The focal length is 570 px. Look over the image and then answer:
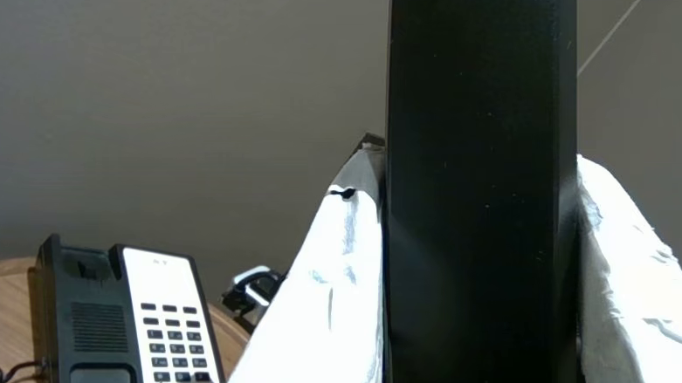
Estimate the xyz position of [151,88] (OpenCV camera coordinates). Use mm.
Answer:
(-210, -117, 679)

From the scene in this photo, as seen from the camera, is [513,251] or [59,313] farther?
[59,313]

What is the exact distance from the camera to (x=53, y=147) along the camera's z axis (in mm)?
669

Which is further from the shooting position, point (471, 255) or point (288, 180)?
point (288, 180)

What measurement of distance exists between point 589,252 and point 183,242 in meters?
0.810

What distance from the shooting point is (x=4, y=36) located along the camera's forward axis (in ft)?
1.891

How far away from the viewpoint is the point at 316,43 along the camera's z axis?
748mm

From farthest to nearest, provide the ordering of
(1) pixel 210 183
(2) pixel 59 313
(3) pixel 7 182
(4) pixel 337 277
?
(1) pixel 210 183
(3) pixel 7 182
(2) pixel 59 313
(4) pixel 337 277

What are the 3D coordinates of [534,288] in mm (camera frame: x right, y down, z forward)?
(29, 14, 80)

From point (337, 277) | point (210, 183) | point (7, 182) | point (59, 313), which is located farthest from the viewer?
point (210, 183)

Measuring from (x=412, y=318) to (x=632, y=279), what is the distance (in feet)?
0.108

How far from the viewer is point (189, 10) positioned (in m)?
0.641

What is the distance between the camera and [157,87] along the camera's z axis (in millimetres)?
682

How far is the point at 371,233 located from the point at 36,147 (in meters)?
0.665

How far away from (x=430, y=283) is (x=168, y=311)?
1.860ft

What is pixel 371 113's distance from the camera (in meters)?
0.875

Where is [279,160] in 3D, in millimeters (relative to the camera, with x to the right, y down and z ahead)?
(-85, -45, 841)

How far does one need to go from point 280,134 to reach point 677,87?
2.091 ft

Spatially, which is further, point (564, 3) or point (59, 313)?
point (59, 313)

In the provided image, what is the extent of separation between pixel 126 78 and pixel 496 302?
0.645 meters

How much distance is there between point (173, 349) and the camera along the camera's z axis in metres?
0.579

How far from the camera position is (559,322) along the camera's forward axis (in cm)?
8.1

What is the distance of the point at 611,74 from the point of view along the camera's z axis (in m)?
0.970
